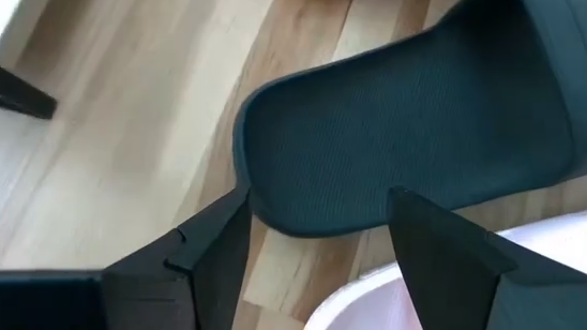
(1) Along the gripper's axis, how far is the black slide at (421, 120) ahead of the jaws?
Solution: About 6.5 cm.
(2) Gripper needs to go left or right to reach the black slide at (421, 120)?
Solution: Right.
